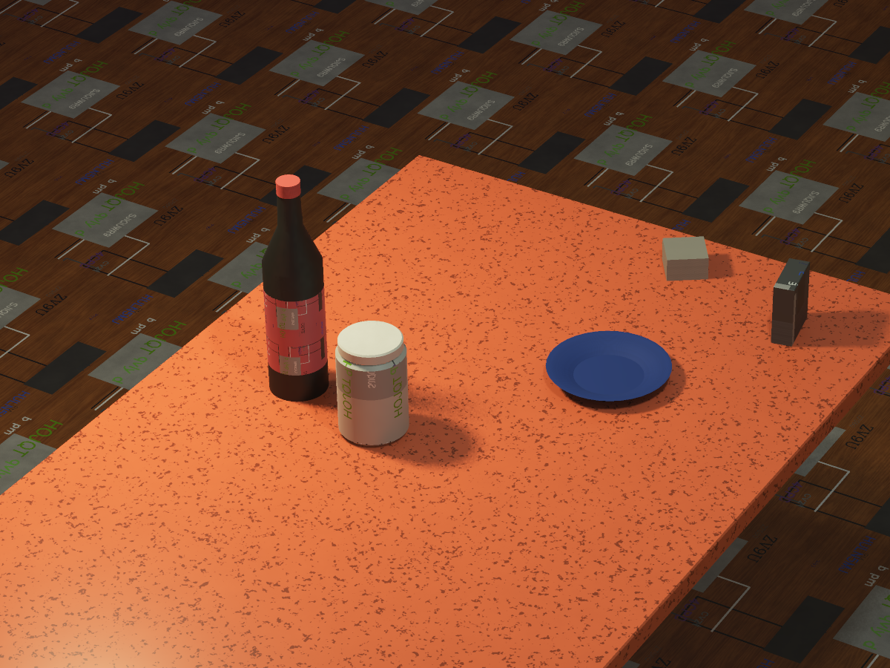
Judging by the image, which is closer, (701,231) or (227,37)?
(701,231)

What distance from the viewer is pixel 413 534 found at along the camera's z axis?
365.6 cm

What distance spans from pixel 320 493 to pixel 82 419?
154.0 centimetres

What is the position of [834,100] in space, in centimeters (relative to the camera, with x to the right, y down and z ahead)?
(76.8, -46.0, 607.0)

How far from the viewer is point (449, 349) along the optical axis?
13.079 feet

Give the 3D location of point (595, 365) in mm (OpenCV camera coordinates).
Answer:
(192, 40, 3942)

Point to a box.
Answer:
[790, 302]

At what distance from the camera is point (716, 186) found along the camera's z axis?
19.033 ft

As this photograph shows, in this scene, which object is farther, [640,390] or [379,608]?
[640,390]

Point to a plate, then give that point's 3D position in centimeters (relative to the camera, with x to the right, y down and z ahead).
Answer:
(609, 366), at (21.0, 4.1, 394.0)

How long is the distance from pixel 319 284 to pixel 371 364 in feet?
0.47

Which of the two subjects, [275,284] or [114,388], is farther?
[114,388]

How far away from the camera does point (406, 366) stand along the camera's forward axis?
3.78m

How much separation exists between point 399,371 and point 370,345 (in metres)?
0.05

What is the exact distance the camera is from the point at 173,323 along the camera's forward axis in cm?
544.1

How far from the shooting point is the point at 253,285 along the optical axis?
5.54 m

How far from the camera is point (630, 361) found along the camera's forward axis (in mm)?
3948

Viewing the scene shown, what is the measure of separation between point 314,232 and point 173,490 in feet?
6.52

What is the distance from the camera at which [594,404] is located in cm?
387.7
